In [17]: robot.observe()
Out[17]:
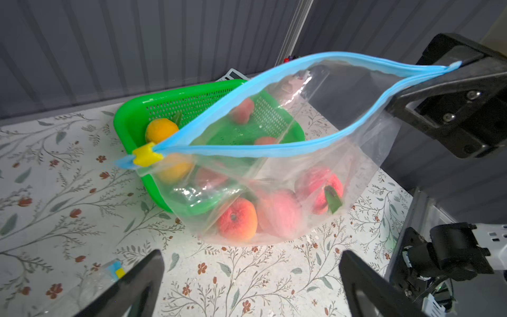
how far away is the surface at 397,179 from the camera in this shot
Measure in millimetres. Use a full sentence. The camera is separated from the surface at 397,179 by 686 millimeters.
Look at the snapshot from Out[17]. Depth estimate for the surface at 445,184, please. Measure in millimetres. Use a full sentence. The surface at 445,184 has a depth from the camera of 592 millimeters.
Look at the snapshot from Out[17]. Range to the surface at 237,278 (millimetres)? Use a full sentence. The surface at 237,278 has a depth from the camera of 323 millimeters.
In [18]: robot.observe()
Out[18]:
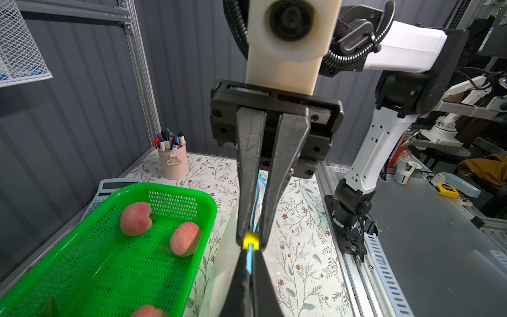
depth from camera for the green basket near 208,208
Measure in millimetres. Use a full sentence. From the lens, the green basket near 208,208 is about 450 millimeters away.
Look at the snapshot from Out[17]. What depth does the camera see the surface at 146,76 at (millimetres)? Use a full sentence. The surface at 146,76 lies at roughly 488 millimeters from the camera.
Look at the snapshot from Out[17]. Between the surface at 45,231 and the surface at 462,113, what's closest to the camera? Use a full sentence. Comparing how far the surface at 45,231 and the surface at 462,113 are from the camera, the nearer is the surface at 462,113.
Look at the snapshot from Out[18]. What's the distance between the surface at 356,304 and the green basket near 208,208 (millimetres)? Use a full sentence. The vector from the surface at 356,304 to the green basket near 208,208 has a length of 389 millimeters.
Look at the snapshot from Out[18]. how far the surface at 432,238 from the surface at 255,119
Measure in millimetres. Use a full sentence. The surface at 255,119 lies at a distance from the surface at 432,238 of about 732 millimeters.
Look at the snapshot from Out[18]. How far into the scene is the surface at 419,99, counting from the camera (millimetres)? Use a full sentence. The surface at 419,99 sits 308 millimeters from the camera.
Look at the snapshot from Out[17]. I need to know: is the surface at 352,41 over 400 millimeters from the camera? yes
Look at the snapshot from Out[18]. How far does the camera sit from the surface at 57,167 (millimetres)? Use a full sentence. From the lens, the surface at 57,167 is about 447 millimeters away.
